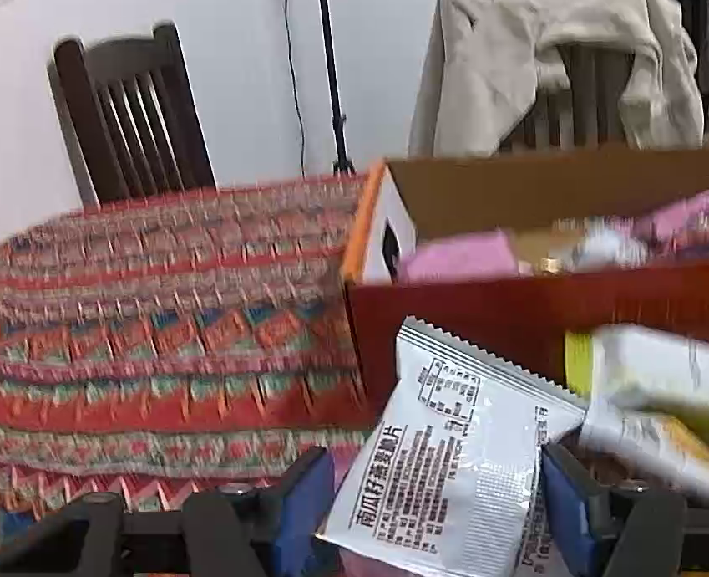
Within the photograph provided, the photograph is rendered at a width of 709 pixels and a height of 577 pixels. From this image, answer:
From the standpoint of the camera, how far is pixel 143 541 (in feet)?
0.302

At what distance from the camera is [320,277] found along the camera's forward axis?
0.464 meters

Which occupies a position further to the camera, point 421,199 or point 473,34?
point 473,34

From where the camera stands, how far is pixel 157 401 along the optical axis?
0.337m

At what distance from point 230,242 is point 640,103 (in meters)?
0.899

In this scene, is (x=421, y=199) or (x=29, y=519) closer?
(x=29, y=519)

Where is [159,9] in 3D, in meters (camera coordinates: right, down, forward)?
(-0.393, -0.539, 1.096)

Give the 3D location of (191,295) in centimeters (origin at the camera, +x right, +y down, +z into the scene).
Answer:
(-12.5, 0.5, 46.6)

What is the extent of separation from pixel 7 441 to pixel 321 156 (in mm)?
1641

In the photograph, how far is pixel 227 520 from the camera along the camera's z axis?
91mm

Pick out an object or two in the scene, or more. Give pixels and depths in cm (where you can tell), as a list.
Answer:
- orange cracker packet [660, 452]
- white snack packet [443, 419]: 14.9 cm
- open red cardboard box [608, 312]: 26.7 cm

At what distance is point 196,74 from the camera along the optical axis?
125.4 centimetres

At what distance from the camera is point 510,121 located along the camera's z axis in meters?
1.139

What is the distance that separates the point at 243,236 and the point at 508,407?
0.448 metres

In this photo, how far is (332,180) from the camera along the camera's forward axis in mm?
694

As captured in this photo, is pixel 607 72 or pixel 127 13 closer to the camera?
pixel 127 13

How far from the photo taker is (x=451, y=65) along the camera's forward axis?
1137mm

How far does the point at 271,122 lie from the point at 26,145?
0.972 metres
